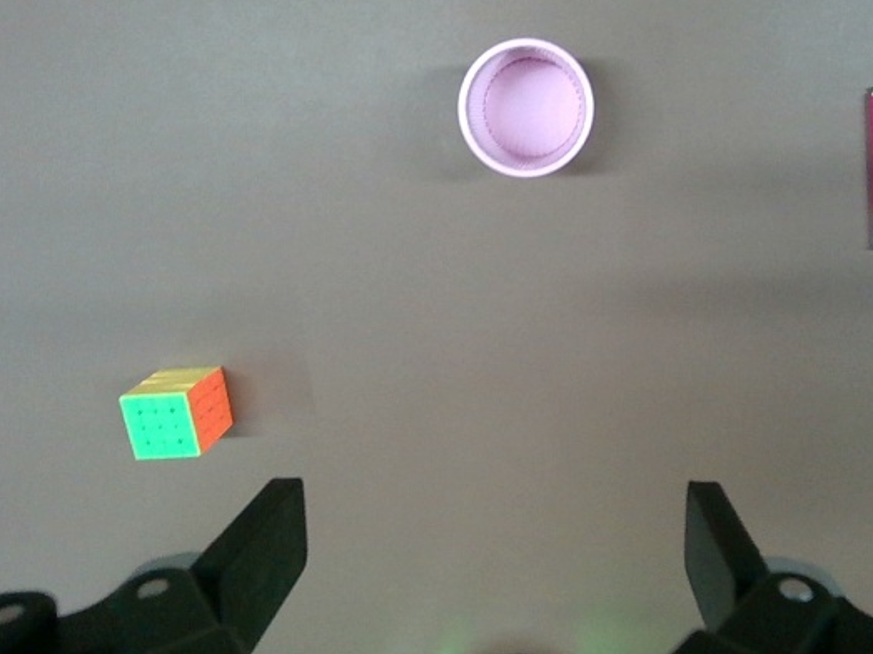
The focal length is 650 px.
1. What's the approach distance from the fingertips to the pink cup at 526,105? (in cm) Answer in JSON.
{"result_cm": 37.1}
